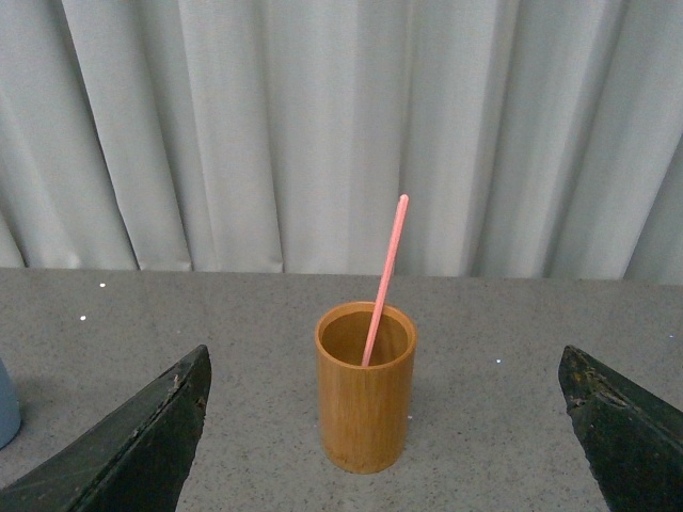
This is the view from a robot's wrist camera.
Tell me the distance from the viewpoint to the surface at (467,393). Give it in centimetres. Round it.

45 centimetres or so.

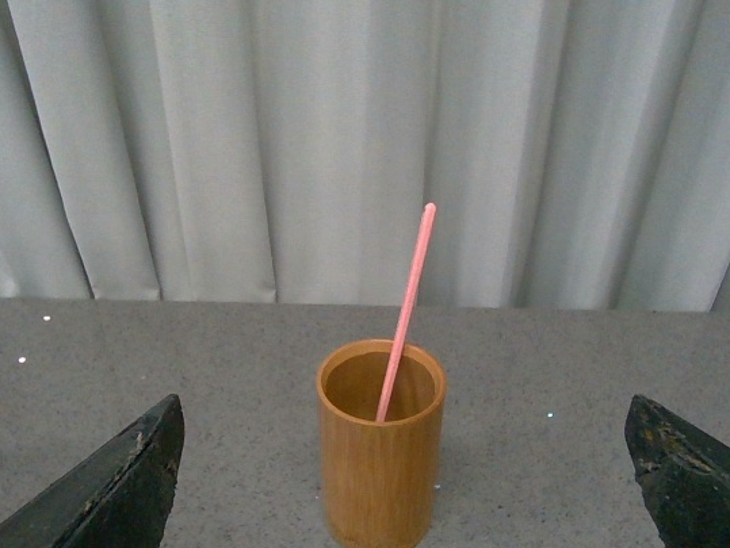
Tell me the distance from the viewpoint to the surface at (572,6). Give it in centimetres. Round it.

53 centimetres or so.

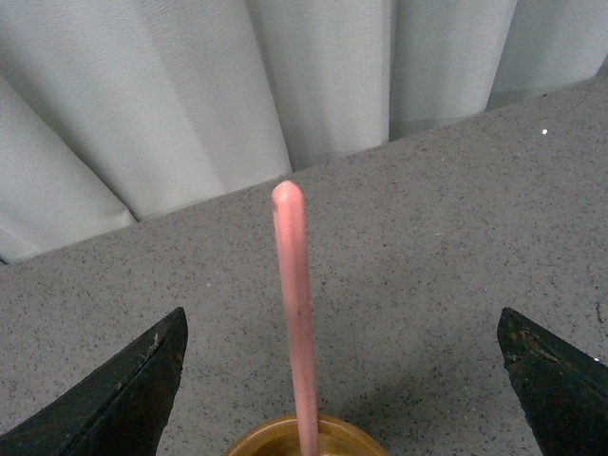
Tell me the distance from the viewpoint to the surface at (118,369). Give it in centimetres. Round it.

7 centimetres or so.

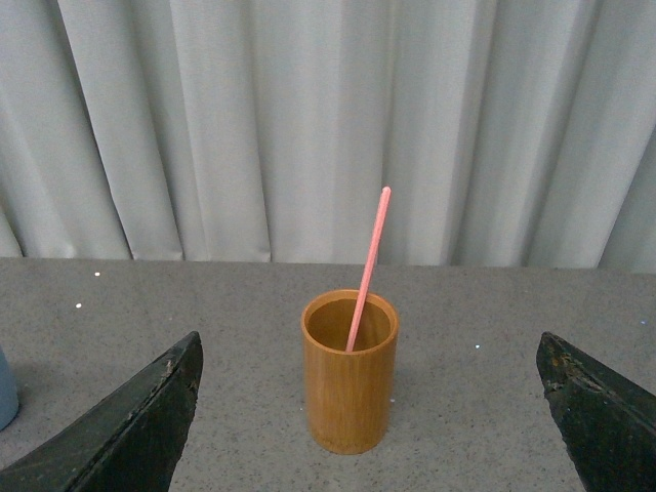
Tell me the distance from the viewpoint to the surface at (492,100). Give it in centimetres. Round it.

57 centimetres or so.

